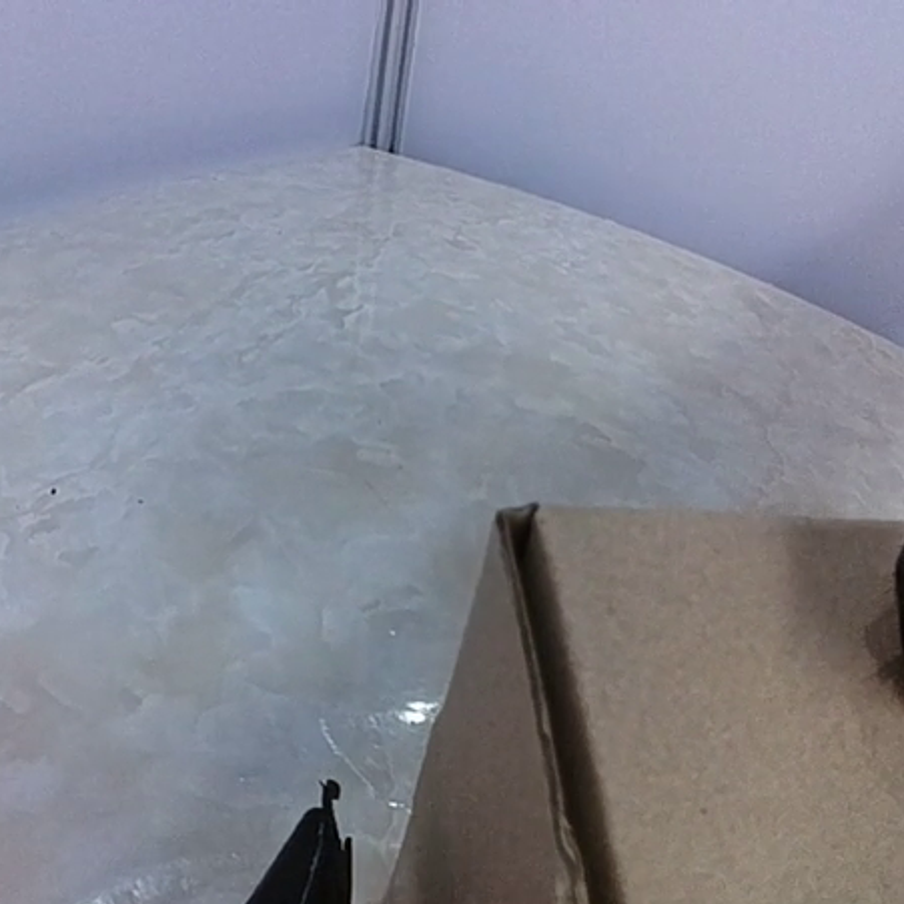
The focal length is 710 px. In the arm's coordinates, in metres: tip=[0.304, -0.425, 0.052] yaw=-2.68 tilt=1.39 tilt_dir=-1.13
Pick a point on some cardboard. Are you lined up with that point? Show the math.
Cardboard: pixel (688, 762)
Spot straight below the gripper: (437, 832)
Error right in the picture ≈ 0.011 m
Error up in the picture ≈ -0.020 m, ignoring height (the point only appears above the landing spot because of the viewpoint)
Picture right, in the arm's axes = (cos(yaw), sin(yaw)) = (cos(-2.68), sin(-2.68)) = (-0.895, -0.445)
Picture up, in the arm's axes = (-sin(yaw), cos(yaw)) = (0.445, -0.895)
Move = error right · picture right + error up · picture up = 0.011 · (-0.895, -0.445) + (-0.020) · (0.445, -0.895) = (-0.019, 0.013) m
Target = tip + move = (0.304, -0.425) + (-0.019, 0.013) = (0.285, -0.412) m
Length of the move = √((-0.019)² + 0.013²) = 0.023 m
Lined up (within 0.02 m)? 0.023 ≥ 0.02, so no
